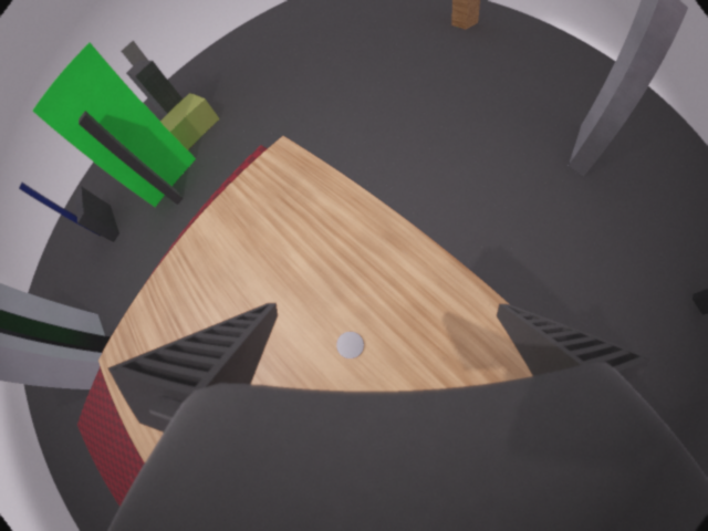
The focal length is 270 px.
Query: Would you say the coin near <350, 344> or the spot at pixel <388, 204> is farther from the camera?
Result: The spot at pixel <388, 204>
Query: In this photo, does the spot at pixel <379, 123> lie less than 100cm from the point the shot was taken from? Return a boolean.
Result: False
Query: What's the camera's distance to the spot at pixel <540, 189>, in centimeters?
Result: 118cm
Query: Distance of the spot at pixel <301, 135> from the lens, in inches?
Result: 61in
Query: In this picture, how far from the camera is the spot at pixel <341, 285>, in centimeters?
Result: 22cm
